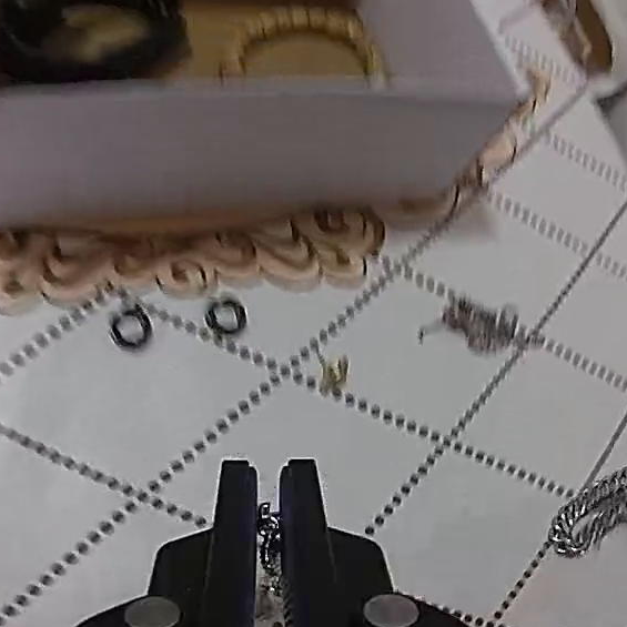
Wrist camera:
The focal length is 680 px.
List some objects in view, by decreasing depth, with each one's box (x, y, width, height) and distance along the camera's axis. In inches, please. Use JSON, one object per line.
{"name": "gold bracelet", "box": [220, 7, 165, 76], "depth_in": 11.5}
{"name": "silver chain", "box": [418, 296, 126, 58], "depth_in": 10.0}

